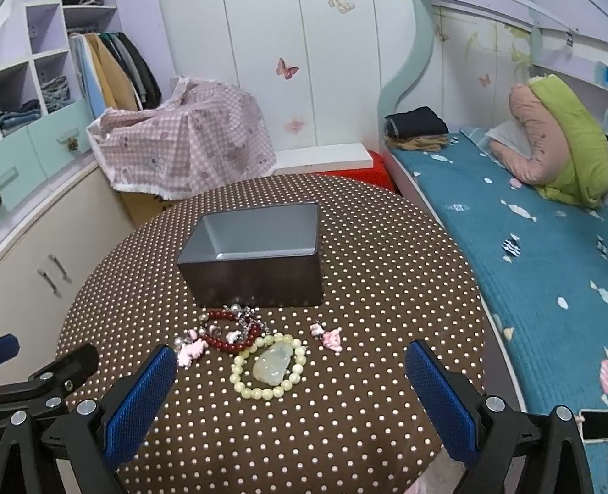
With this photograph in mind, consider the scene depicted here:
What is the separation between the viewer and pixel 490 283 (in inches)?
24.60

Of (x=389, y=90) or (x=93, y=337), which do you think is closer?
(x=93, y=337)

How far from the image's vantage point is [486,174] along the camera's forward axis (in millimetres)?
1105

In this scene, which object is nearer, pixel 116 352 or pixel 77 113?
pixel 116 352

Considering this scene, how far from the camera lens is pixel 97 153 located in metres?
0.871

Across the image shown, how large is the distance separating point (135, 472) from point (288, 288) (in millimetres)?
233

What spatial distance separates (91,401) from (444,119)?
75.73 inches

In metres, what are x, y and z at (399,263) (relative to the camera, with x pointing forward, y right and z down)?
(0.323, 0.113, 0.018)

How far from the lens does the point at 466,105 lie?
1.411 meters

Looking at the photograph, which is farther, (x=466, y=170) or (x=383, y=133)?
(x=383, y=133)

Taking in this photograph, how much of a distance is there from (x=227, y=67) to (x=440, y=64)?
1237 millimetres

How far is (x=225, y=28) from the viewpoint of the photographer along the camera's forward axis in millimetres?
1192

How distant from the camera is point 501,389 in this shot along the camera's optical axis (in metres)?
0.474

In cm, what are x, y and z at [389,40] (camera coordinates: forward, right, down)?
(123.4, 49.7, -117.3)

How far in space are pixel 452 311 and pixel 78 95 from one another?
4.903ft

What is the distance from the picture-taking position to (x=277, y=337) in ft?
0.836

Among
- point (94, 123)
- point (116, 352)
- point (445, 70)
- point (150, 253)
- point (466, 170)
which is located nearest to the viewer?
point (116, 352)

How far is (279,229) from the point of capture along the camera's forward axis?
34.5cm

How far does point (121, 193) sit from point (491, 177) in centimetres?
166.2

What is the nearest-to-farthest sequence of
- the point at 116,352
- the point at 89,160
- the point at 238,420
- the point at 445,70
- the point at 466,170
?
the point at 238,420, the point at 116,352, the point at 89,160, the point at 466,170, the point at 445,70

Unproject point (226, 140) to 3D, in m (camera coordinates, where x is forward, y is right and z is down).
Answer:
(1.085, -0.312, -0.444)

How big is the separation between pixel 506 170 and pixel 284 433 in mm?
1520

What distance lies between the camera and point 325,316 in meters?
0.277
